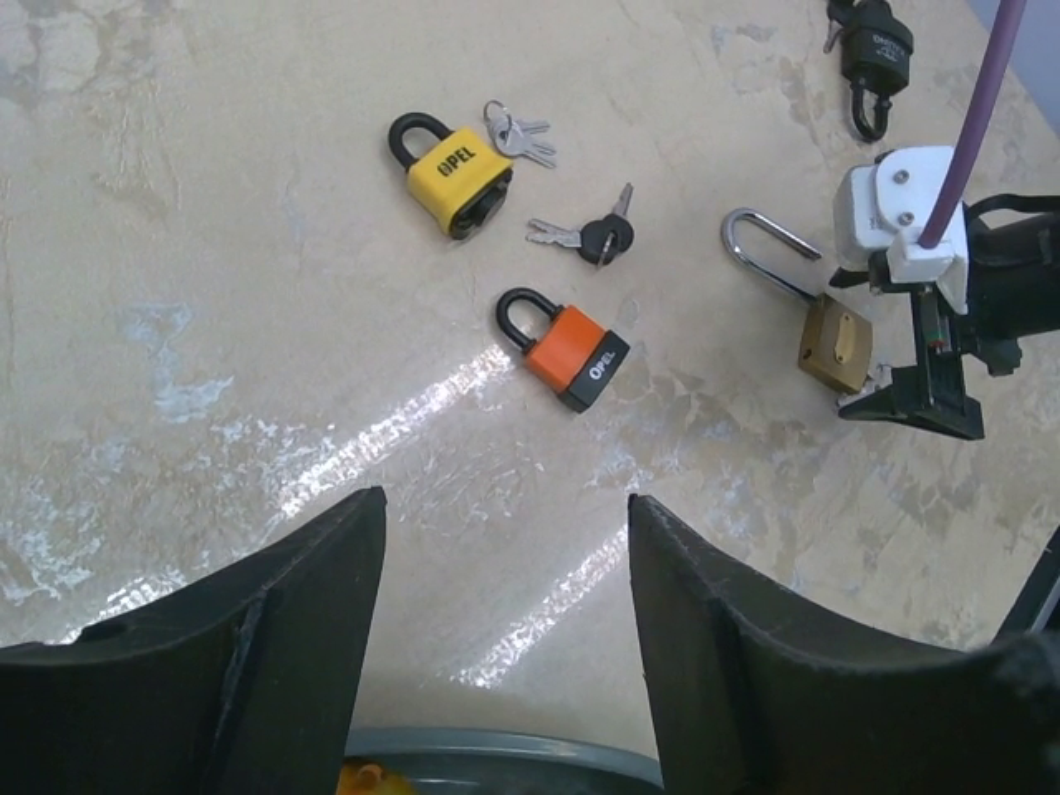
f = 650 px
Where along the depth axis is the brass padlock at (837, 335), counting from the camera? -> Approximately 419 millimetres
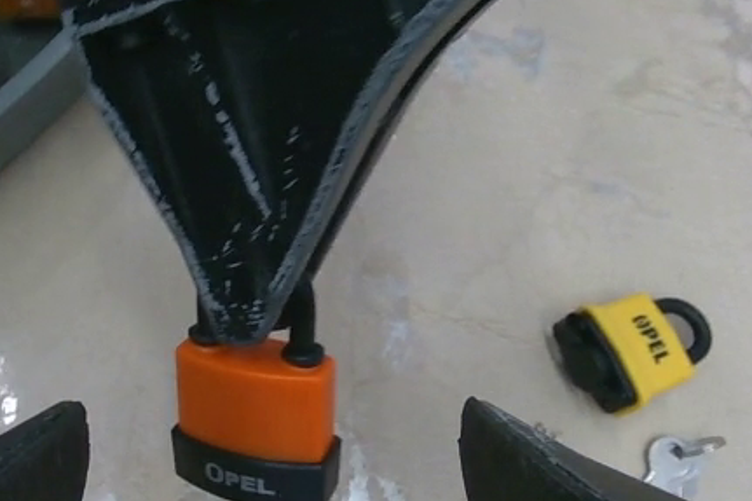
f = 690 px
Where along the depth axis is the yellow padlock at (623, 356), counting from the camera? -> Approximately 286 millimetres
